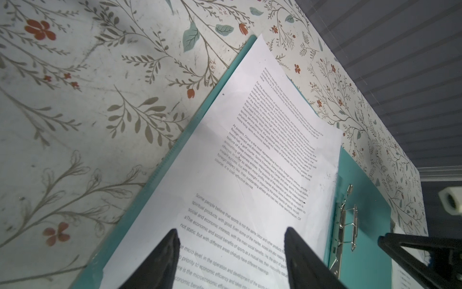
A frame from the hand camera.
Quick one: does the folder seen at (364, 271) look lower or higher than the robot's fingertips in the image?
lower

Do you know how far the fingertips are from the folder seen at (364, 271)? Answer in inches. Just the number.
13.1

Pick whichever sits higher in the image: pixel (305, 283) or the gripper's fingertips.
the gripper's fingertips

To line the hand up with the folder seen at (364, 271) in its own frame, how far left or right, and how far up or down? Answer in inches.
9.1 right / 8.6 down

